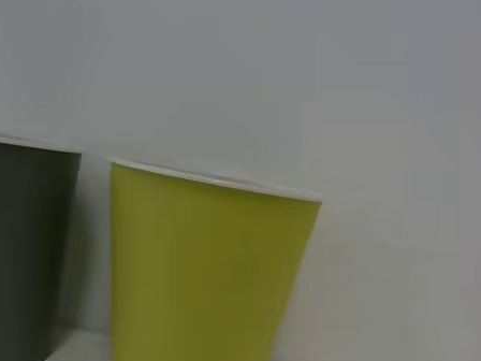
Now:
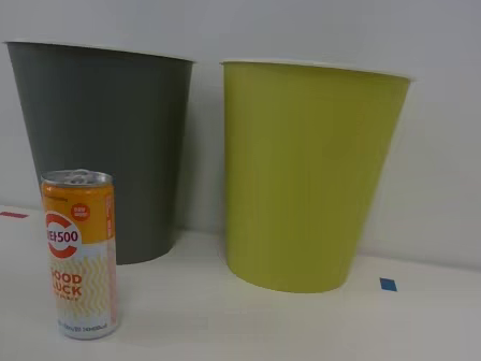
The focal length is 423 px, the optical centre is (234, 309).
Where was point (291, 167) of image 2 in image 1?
[180, 290]
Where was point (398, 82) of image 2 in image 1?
[309, 205]
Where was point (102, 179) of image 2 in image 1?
out of view
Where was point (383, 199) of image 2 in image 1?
[299, 310]
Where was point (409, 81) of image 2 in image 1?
[320, 203]
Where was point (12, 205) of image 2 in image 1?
out of view
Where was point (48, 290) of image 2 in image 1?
out of view
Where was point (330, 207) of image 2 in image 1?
[227, 337]
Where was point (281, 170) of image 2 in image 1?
[169, 292]
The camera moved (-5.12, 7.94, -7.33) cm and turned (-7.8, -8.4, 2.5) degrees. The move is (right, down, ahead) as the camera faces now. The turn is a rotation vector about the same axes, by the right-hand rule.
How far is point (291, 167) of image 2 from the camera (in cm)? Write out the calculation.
In image 1: (180, 290)
Lens distortion: small
Corrected for the turn = (180, 290) rotated by (7.8, 8.4, -2.5) degrees = (240, 233)
Shift in y = 233 - 167 = 66 px
Pixels from centre = 233 - 309 = -76 px
Depth = (focal length * move down - pixels from centre * move ahead) / shift = (423 * 7.94 - (-76) * (-7.33)) / 66 = (3358.62 - 557.08) / 66 = 2801.54 / 66 = 42.4 cm
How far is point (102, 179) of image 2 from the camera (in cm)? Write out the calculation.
In image 1: out of view, so can't triangulate
Depth ~ 32.7 cm
